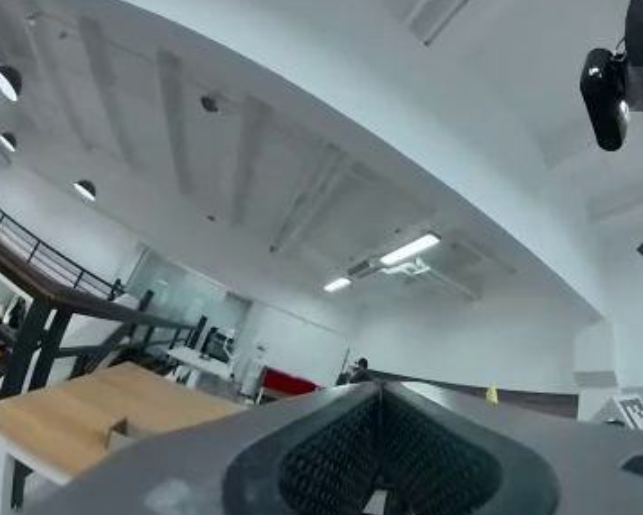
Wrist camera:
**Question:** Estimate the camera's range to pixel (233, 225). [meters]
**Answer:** 6.607 m.

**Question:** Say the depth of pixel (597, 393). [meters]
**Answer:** 1.582 m.

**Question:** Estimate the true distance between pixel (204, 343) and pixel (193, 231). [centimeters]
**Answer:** 270.1 cm.

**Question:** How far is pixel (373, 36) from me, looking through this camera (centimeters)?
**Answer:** 146.0 cm.

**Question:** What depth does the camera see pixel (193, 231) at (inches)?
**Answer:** 257.9 in.

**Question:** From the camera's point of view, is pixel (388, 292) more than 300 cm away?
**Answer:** Yes.

